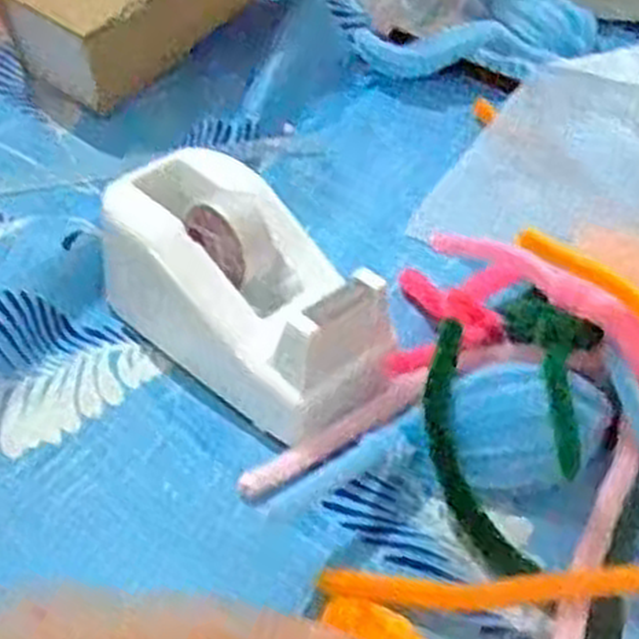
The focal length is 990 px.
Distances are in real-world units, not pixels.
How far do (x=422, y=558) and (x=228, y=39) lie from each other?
0.268 metres

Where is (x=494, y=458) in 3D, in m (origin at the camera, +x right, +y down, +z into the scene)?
(0.050, 0.040, 0.289)

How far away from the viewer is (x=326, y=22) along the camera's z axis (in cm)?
46.9

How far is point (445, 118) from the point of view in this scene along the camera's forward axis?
17.04 inches

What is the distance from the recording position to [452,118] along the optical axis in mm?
434

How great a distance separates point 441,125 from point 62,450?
0.739 feet

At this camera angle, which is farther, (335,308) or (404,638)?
(335,308)

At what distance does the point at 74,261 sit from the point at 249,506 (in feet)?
0.377

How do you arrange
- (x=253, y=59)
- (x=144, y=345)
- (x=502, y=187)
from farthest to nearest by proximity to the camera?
(x=253, y=59), (x=502, y=187), (x=144, y=345)

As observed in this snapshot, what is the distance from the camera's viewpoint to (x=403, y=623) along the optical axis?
253mm

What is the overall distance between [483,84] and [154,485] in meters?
0.253

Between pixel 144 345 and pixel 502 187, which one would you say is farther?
pixel 502 187

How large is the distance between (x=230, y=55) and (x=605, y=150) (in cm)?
16.9

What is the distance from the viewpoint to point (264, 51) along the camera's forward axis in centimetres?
45.1

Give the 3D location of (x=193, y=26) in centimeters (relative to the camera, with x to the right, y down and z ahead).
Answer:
(-5.5, -12.9, 42.8)

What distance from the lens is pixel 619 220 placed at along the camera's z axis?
14.52 inches

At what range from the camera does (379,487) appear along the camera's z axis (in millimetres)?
294

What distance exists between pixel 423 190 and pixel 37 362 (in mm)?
171

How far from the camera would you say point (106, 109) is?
41.8cm

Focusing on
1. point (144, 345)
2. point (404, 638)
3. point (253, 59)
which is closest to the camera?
point (404, 638)

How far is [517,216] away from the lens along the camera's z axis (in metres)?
0.382

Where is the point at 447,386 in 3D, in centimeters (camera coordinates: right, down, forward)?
(3.7, 2.0, 29.4)

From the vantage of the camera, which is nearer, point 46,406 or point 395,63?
point 46,406
